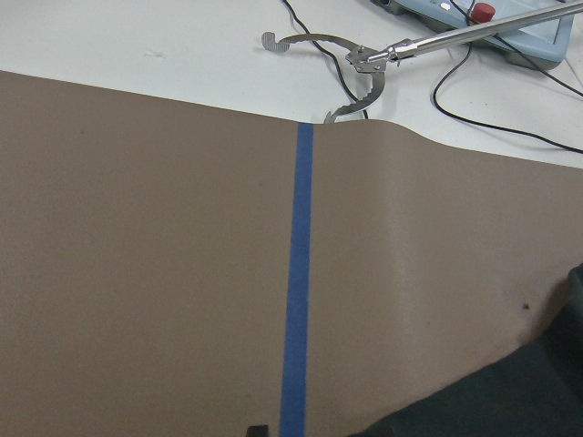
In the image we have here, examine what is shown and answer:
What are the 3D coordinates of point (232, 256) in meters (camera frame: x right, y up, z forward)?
(-0.029, -0.017, 0.209)

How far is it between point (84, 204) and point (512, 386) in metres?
0.22

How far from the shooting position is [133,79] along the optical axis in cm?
43.7

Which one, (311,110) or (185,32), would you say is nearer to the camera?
(311,110)

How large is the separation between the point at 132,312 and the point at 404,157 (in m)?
0.18

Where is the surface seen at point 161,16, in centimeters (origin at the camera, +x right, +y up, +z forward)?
(-15.8, 24.9, 51.5)

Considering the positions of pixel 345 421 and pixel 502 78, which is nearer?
pixel 345 421

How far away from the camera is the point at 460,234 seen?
0.24 m

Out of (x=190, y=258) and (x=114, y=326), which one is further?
(x=190, y=258)

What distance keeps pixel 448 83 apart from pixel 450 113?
0.06 metres

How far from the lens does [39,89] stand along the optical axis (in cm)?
25.6

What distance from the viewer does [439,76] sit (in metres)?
0.54

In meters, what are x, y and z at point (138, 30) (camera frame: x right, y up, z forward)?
(-0.178, 0.221, 0.490)

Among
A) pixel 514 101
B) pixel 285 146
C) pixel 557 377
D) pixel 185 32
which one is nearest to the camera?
pixel 557 377

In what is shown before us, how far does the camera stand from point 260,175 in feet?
0.80

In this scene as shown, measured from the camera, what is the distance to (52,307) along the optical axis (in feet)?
0.59

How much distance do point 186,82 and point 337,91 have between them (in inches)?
6.62

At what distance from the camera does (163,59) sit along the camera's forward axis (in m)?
0.47

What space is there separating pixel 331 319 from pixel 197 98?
1.039 feet

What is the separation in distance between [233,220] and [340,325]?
7.6 centimetres

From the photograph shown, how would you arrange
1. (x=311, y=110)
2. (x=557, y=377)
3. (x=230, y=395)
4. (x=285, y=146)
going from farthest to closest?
1. (x=311, y=110)
2. (x=285, y=146)
3. (x=557, y=377)
4. (x=230, y=395)

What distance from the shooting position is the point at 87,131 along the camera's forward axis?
0.24m

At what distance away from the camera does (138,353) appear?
17.5cm
